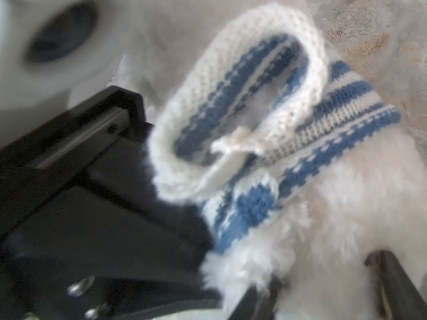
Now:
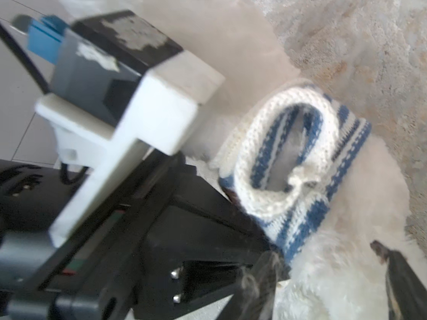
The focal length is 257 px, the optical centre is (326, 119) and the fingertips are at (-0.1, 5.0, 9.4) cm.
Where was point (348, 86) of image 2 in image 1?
[388, 65]
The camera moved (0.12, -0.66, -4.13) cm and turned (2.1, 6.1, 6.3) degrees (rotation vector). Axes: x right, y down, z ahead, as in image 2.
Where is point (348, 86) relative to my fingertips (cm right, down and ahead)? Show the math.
In image 1: (388, 65)
Lens distortion: small
With the camera's turn undone = (388, 65) rotated by (-2.1, -6.1, -6.3) degrees = (354, 71)
Shift in y = 71 - 86 = -15 px
Pixels from centre = 71 - 119 = -48 px
Depth = (focal length * move down - pixels from centre * move ahead) / shift = (257 * (-0.66) - (-48) * (-4.13)) / (-15) = (-169.62 - 198.24) / (-15) = -367.86 / (-15) = 24.5 cm
Right of the camera: about 2.1 cm
Down from the camera: about -2.9 cm
Offset = (right, down, depth) - fingertips = (2.1, -2.9, 24.5) - (-0.1, 5.0, 9.4) = (2.2, -7.9, 15.1) cm
Would closing now pinch that exact spot? no
